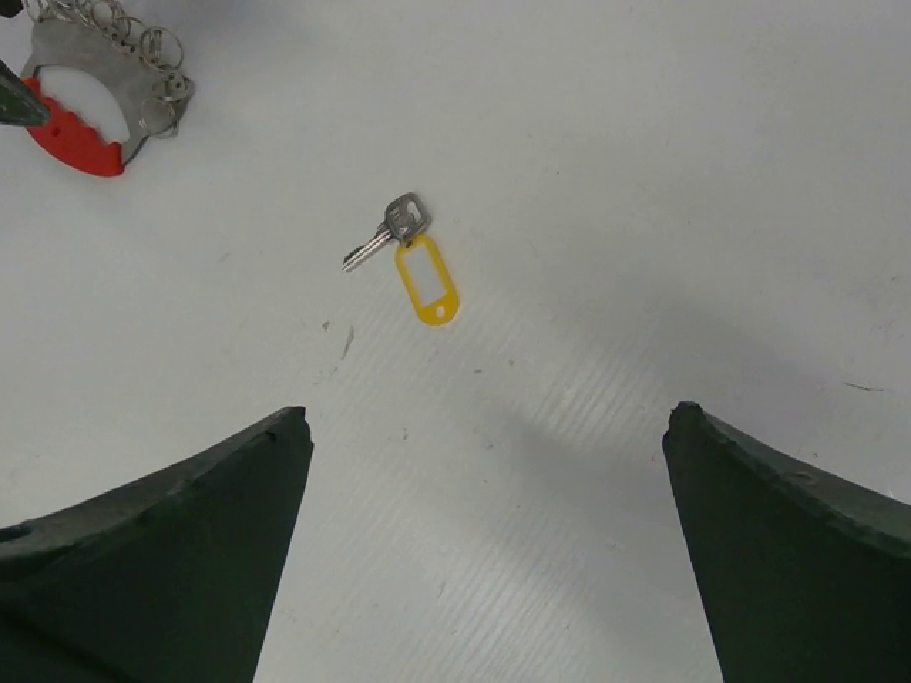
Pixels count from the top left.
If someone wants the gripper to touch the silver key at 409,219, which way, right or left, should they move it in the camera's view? Left.
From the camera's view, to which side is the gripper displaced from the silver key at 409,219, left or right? Right.
